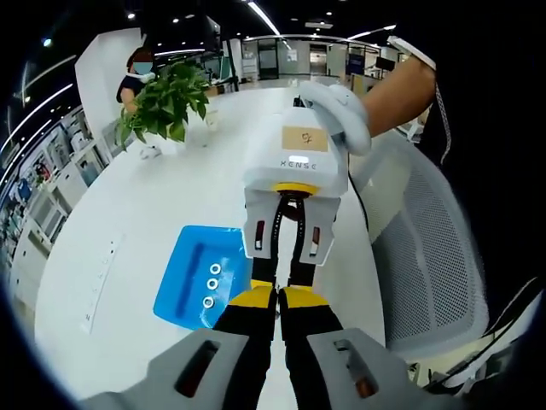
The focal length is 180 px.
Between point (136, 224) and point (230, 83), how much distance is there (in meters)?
1.679

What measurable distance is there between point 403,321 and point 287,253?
0.236m

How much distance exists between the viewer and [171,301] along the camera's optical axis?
220mm

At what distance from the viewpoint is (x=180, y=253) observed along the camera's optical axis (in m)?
0.265

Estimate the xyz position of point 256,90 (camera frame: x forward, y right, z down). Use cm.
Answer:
(143.7, -19.6, -108.4)

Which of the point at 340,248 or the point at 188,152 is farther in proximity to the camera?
the point at 188,152

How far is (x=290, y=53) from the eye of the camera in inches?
176.00

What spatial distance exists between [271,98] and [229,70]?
73.1cm

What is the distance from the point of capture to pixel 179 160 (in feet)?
1.851

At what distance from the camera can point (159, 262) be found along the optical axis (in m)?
0.292

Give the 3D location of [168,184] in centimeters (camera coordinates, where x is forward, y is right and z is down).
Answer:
(47.0, -32.7, -6.5)

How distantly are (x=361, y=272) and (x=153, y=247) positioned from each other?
1.363ft

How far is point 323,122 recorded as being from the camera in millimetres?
98

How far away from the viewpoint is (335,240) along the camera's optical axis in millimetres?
314

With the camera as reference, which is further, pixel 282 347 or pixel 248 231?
pixel 282 347

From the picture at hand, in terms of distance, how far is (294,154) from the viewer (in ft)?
0.306

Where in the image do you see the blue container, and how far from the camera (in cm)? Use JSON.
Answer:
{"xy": [183, 286], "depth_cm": 25.5}

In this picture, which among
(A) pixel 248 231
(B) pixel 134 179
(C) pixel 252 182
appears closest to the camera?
(C) pixel 252 182

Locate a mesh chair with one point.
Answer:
(426,248)
